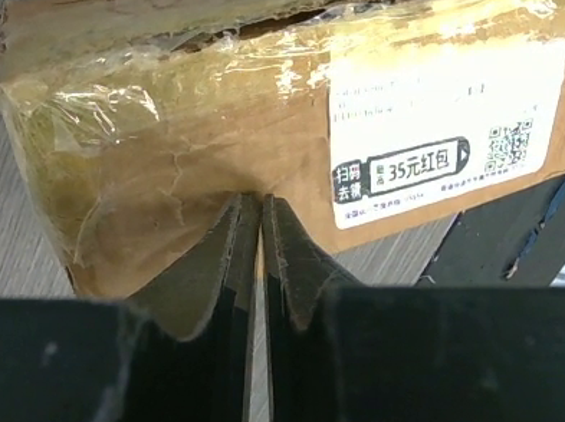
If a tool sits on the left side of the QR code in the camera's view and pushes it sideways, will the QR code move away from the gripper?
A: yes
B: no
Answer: A
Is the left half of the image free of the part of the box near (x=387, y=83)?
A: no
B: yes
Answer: B
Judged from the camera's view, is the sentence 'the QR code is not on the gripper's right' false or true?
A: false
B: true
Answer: A
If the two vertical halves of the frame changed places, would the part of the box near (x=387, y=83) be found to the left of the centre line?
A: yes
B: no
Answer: A
